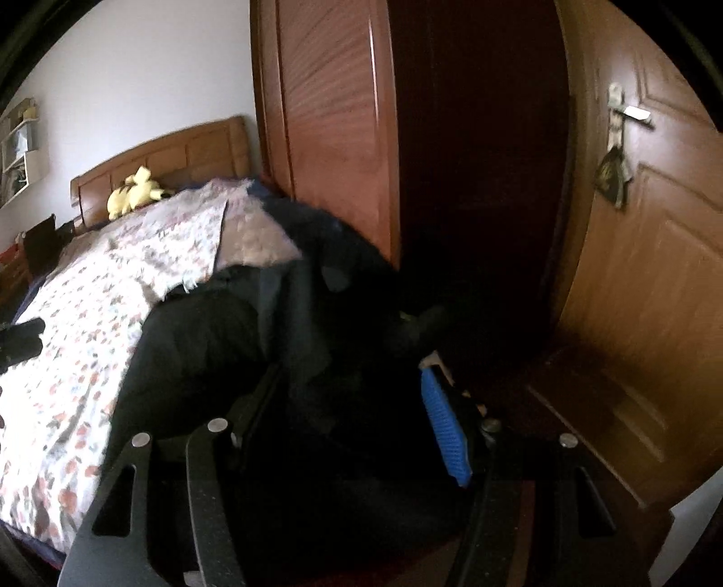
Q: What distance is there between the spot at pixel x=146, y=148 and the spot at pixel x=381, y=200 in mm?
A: 1956 mm.
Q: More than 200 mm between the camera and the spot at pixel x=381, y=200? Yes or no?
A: Yes.
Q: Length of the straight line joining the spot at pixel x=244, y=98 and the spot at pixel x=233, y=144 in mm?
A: 398 mm.
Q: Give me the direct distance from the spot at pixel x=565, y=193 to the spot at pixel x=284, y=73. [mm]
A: 975 mm.
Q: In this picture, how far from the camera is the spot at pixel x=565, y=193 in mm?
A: 566 mm.
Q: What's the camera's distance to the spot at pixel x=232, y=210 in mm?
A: 820 mm.
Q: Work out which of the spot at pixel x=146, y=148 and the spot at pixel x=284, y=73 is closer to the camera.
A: The spot at pixel x=284, y=73.
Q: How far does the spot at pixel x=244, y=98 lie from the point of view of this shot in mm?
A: 1511 mm.
